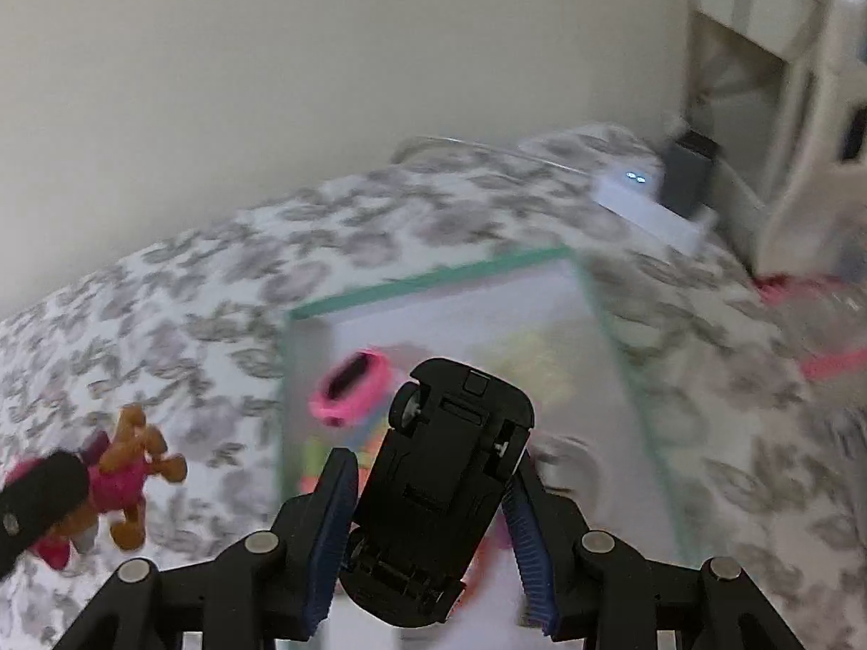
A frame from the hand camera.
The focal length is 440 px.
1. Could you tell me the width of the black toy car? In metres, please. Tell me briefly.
The black toy car is roughly 0.032 metres across.
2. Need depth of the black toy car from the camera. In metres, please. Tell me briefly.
The black toy car sits 0.099 metres from the camera.
